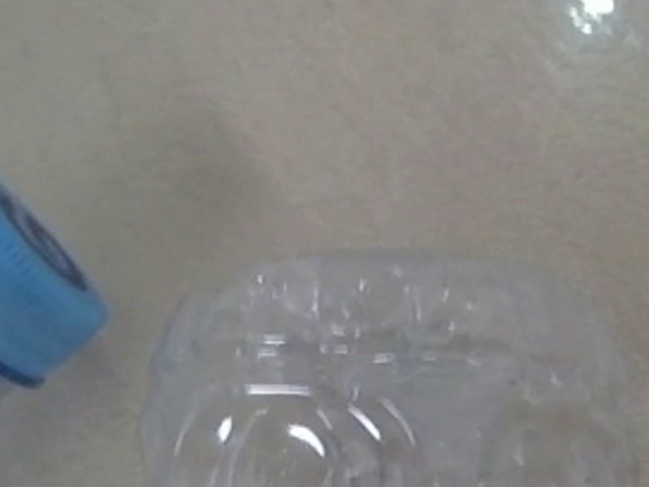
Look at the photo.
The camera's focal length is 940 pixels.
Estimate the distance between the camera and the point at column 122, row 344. 6.7 inches
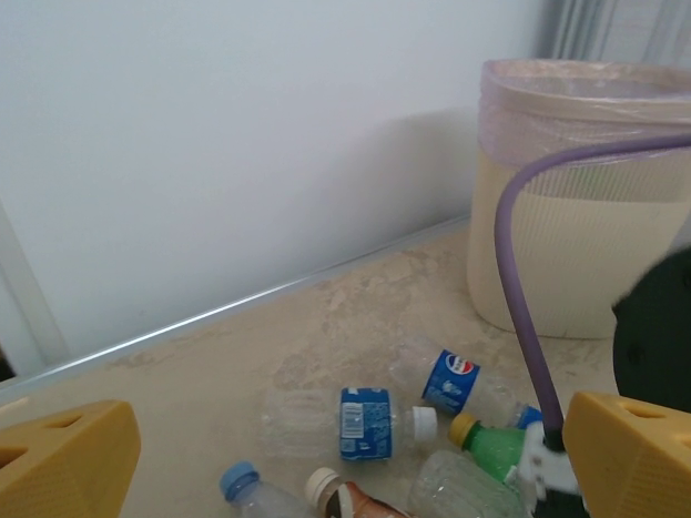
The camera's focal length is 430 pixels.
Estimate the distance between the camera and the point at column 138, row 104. 20.2 inches
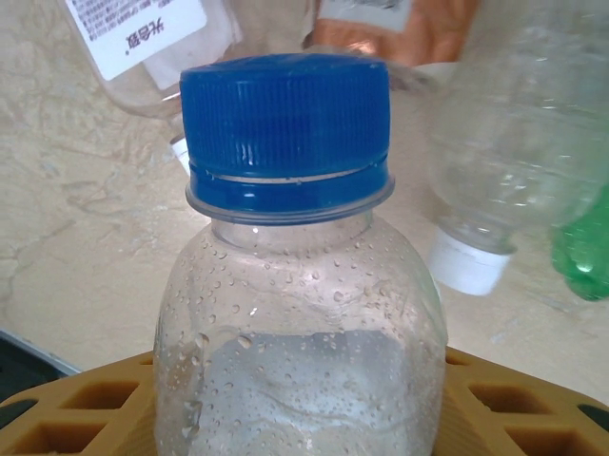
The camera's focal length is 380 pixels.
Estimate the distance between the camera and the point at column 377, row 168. 2.5 inches
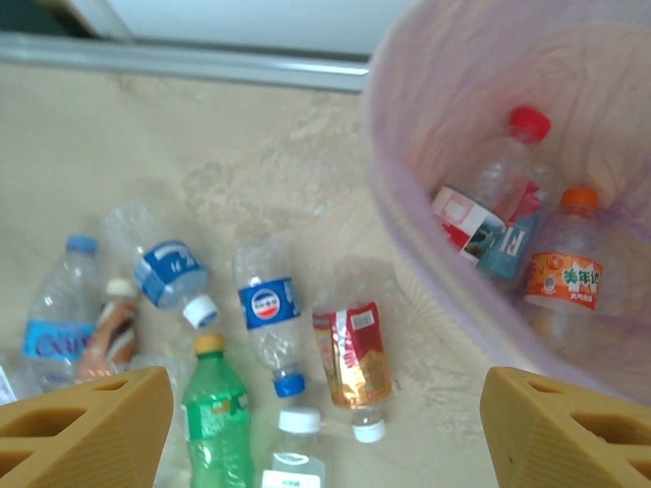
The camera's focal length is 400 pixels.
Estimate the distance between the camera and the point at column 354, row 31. 20.9 inches
